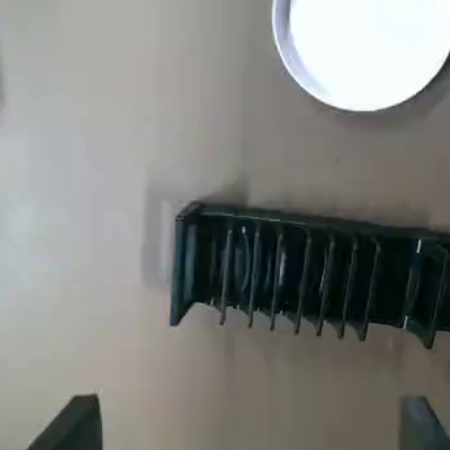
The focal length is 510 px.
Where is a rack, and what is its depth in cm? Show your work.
Position in the image: (364, 288)
Edge pixels: (364, 339), (377, 224)
Size in the image = √((377 − 364)² + (339 − 224)²) = 116 px
Physical size ≈ 13.1 cm
Depth = focal length × physical size ÷ size in the image = 510 × 13.1 ÷ 116 = 57.6 cm
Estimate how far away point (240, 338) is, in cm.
61.5
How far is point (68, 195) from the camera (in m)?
0.582
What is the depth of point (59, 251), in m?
0.599
